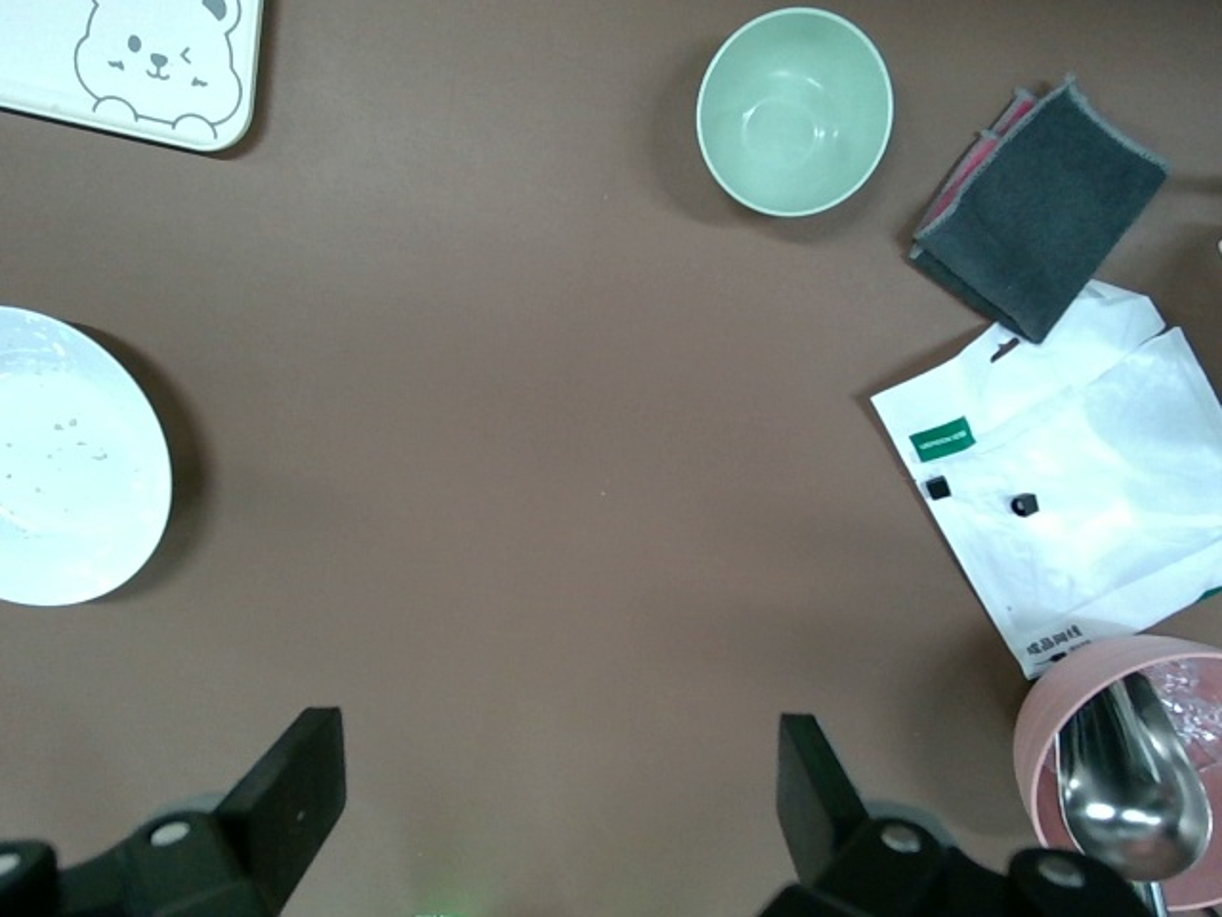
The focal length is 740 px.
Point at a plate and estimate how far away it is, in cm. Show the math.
Position in the image: (86, 488)
Endpoints: (85, 337), (85, 600)
Size in pixels = 600 − 337 = 263 px
Actual size ≈ 20.0 cm
Depth = focal length × actual size / size in pixels = 740 × 20.0 / 263 = 56.3 cm
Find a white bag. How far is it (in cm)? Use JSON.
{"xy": [1093, 425], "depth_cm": 53.8}
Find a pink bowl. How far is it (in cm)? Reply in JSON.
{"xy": [1089, 669], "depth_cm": 51.6}
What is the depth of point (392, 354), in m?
0.545
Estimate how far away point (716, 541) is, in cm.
56.9
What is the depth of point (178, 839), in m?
0.103
